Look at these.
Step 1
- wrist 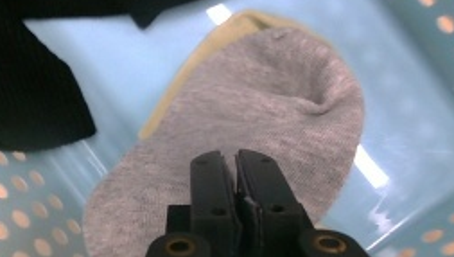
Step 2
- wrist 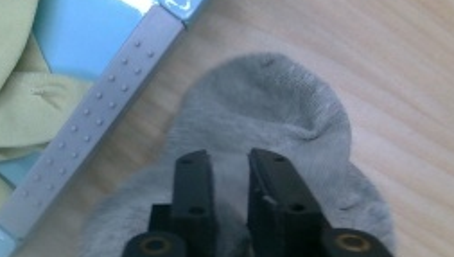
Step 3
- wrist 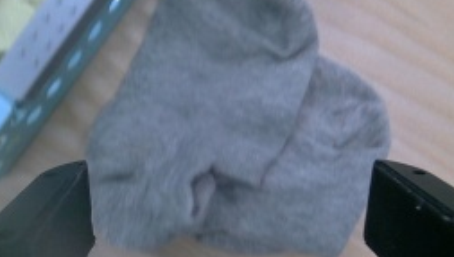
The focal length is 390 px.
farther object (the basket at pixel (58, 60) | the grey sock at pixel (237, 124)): the grey sock
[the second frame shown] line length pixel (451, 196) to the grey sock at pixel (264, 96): 10.2 centimetres
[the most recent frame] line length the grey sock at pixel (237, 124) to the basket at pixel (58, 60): 7.7 centimetres
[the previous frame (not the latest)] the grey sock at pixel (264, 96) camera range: 18.2 centimetres
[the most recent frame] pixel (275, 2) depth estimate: 18.1 centimetres
